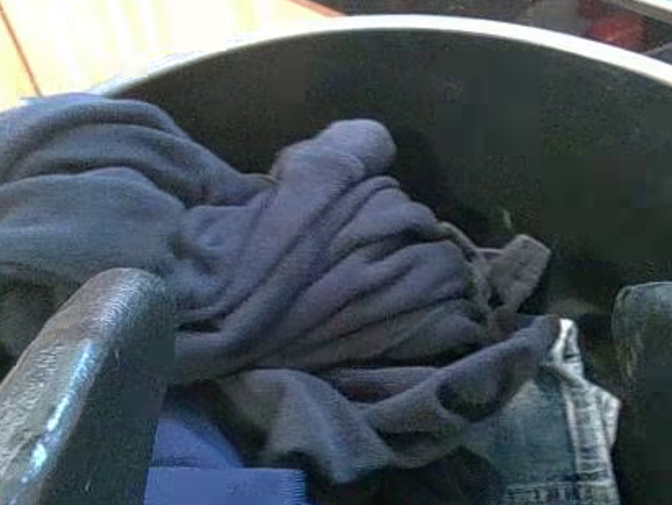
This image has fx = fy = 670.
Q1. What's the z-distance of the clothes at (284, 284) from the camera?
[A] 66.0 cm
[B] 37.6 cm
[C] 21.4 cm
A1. C

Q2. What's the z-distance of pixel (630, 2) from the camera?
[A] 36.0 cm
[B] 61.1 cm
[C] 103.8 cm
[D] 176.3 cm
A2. A

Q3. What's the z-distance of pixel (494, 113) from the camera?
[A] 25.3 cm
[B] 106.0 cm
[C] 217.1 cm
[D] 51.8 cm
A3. A

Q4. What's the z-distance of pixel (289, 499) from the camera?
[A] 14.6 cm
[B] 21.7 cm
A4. A

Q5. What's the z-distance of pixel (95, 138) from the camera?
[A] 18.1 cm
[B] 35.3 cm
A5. A

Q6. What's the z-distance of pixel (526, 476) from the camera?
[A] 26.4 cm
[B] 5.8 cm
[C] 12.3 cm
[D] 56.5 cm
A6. A

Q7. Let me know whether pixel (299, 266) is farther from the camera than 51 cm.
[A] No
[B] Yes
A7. A

